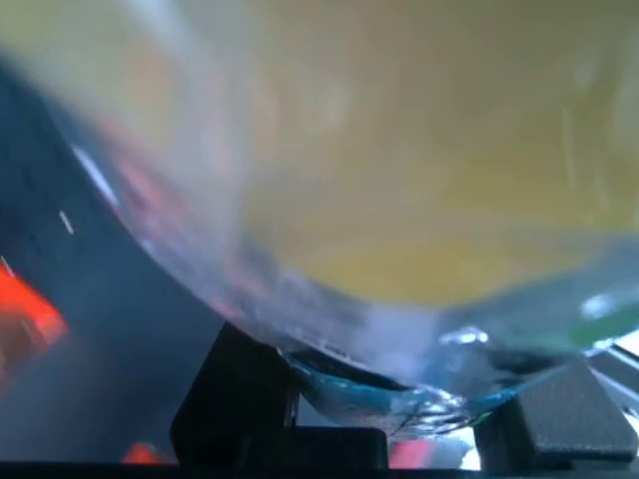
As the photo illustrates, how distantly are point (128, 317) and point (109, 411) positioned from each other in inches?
2.64

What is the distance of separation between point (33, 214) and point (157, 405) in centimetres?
14.8

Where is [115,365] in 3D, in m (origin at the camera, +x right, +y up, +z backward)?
(-0.141, -0.087, -0.313)

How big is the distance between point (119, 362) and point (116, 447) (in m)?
0.055

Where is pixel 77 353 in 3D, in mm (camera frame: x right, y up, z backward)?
(-167, -79, -315)

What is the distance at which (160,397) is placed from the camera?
30.7cm

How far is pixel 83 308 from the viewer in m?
0.333

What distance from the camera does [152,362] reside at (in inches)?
12.46

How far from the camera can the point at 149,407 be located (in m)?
0.302

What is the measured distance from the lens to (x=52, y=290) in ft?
1.078

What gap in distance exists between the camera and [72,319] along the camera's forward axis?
0.327 meters

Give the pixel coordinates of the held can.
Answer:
[450,173]

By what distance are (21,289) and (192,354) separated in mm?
116

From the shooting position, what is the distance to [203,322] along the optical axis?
338 millimetres

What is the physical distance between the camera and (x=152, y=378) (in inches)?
12.25
